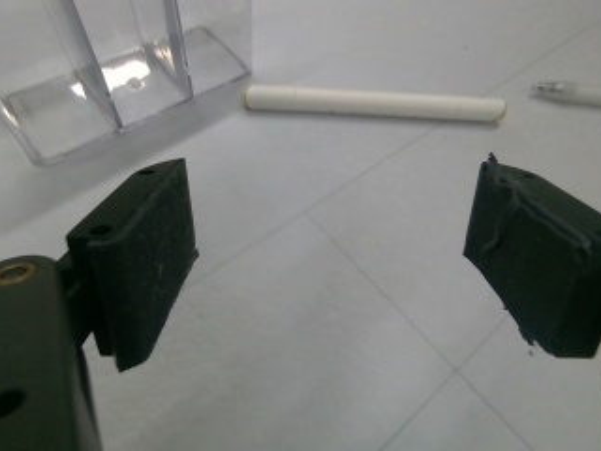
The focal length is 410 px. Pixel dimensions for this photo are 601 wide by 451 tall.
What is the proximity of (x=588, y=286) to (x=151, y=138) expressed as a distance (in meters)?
0.194

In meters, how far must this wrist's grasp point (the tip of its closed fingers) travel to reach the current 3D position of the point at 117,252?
0.052

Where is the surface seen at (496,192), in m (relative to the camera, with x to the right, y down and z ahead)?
(0.047, -0.008, 0.098)

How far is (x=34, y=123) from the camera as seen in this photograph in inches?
7.17

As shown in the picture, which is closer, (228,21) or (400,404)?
(400,404)

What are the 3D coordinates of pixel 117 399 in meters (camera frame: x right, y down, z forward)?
(-0.064, 0.061, 0.142)

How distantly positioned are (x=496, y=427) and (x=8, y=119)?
230mm

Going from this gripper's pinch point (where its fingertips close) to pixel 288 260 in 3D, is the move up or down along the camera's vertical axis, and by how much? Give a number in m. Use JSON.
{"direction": "down", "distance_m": 0.020}

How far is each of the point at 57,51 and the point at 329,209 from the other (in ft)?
0.426

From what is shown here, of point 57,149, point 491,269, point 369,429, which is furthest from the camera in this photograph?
point 57,149

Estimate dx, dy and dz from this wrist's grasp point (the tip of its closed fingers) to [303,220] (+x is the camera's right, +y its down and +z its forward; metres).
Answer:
(-0.004, 0.002, 0.080)

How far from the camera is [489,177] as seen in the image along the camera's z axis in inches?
3.98

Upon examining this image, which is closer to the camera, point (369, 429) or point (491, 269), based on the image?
point (491, 269)

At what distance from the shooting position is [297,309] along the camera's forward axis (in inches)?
6.50

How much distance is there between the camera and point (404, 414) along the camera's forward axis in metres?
0.147

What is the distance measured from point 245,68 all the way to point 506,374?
0.204m

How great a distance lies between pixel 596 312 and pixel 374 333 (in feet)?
0.304

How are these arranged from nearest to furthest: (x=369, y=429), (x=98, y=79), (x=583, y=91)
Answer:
(x=369, y=429), (x=98, y=79), (x=583, y=91)

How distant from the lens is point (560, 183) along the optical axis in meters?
0.212

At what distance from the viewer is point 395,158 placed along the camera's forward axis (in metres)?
0.212

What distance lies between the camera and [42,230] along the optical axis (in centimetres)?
17.5

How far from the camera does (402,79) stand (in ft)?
0.808

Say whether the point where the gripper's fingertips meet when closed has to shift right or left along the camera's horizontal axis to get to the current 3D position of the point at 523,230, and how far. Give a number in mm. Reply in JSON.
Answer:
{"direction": "right", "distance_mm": 43}

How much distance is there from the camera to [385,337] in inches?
6.35

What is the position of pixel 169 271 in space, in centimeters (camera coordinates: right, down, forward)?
(-3.1, 1.1, 9.8)

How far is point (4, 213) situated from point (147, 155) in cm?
6.6
